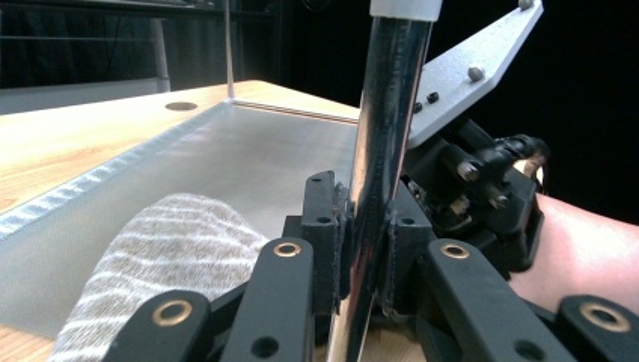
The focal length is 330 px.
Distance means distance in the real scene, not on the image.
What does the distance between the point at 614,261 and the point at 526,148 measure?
78 millimetres

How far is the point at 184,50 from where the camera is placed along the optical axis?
6.632 feet

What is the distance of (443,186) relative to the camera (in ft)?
0.450

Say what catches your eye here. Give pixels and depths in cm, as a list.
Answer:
- chrome corner post (382, 151): 7.7 cm
- towel (158, 255): 18.9 cm

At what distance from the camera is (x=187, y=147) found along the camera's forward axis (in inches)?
15.65

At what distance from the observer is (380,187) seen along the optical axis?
8.0 centimetres

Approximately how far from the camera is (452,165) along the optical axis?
0.121 meters

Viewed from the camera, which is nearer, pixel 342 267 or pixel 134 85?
pixel 342 267

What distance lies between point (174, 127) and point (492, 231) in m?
0.423

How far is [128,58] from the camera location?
1681mm

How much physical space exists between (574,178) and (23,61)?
84.50 inches

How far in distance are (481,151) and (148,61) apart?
1.990 m

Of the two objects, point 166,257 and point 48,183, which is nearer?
point 166,257

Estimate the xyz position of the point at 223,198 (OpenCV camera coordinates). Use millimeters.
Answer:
(-89, 16, 306)

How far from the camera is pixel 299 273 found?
2.53 inches

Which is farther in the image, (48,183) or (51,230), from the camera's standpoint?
(48,183)

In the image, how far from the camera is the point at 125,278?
176 millimetres

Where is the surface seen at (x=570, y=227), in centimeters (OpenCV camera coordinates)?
(12.3, 2.3, 15.8)
